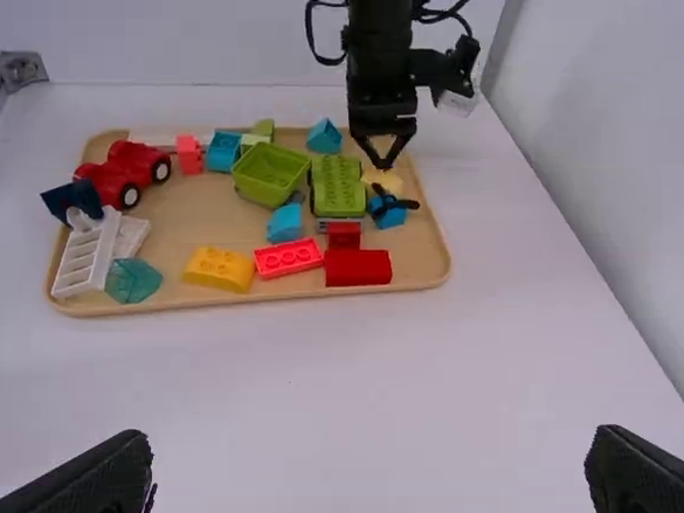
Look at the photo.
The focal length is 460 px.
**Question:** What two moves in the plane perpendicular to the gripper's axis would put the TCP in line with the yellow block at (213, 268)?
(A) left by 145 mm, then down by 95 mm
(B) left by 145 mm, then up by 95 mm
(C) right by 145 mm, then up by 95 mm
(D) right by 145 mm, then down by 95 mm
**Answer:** A

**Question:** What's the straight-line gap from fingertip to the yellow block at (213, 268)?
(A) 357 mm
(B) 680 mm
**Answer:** A

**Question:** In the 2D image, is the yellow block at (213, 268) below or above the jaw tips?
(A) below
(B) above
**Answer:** B

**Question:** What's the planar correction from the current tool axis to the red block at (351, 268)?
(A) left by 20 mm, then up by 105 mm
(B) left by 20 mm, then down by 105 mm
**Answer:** B

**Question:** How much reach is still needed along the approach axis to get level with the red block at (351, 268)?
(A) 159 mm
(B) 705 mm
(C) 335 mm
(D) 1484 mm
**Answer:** C

